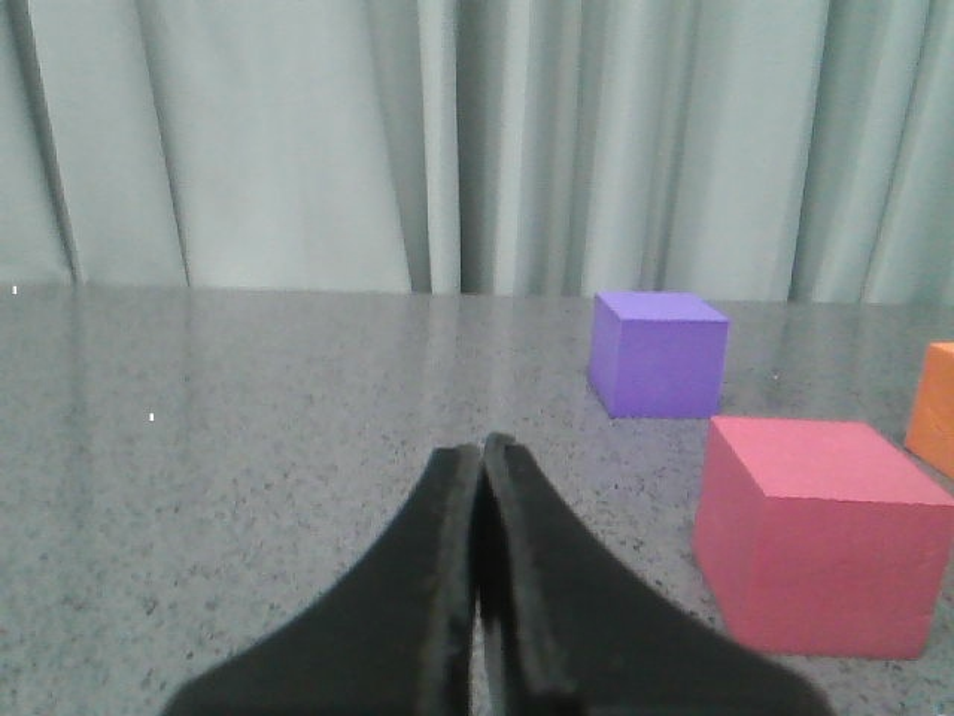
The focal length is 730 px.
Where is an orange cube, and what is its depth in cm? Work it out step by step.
Position in the image: (929, 440)
Endpoints: (929, 345), (929, 463)
Apparent size = 463 - 345 = 118 px
True size ≈ 6.1 cm
Distance = focal length × true size / apparent size = 730 × 6.1 / 118 = 37.7 cm
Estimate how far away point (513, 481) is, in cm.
10.4
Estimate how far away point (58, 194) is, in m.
0.637
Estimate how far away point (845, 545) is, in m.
0.227
